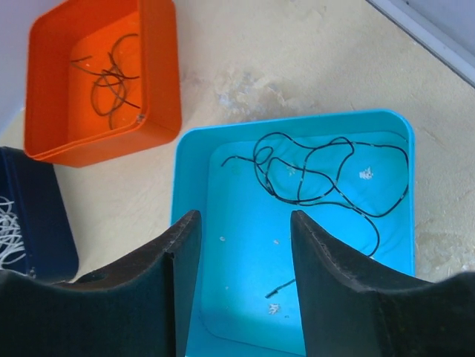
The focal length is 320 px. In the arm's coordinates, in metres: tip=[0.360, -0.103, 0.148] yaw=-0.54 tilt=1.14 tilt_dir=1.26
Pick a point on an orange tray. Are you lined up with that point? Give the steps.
Orange tray: at (104, 70)
Where the gripper would land, going straight down: (319, 229)
Gap right in the picture ≈ -0.265 m
Gap up in the picture ≈ 0.207 m
Picture right, in the arm's axes = (cos(yaw), sin(yaw)) = (cos(-0.54), sin(-0.54)) = (0.858, -0.514)
Picture up, in the arm's axes = (-sin(yaw), cos(yaw)) = (0.514, 0.858)
Move = gap right · picture right + gap up · picture up = -0.265 · (0.858, -0.514) + 0.207 · (0.514, 0.858) = (-0.121, 0.314) m
New position = tip + move = (0.360, -0.103) + (-0.121, 0.314) = (0.239, 0.211) m
Distance to move = √((-0.121)² + 0.314²) = 0.337 m
Lined up (within 0.02 m)? 0.337 ≥ 0.02, so no
